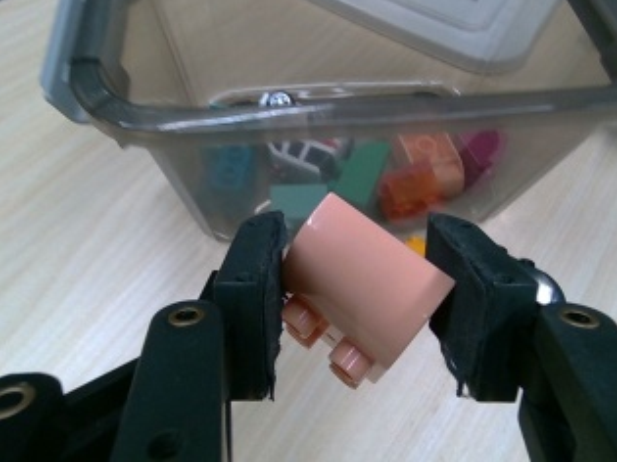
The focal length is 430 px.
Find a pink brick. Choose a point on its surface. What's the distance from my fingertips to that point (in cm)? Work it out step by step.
Where the fingertips would meet: at (355, 255), depth ≈ 11.4 cm
Pink brick: at (363, 280), depth ≈ 9.0 cm
Forward = object depth - fingertip depth = 9.0 - 11.4 = -2.4 cm
Right of the fingertips ≈ 0.0 cm
Down from the fingertips ≈ 0.4 cm
Total distance = √(forward² + right² + down²) = √((-2.4)² + 0.0² + 0.4²) = 2.4 cm
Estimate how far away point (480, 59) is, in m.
0.333
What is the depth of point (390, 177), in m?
0.200
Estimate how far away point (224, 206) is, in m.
0.210
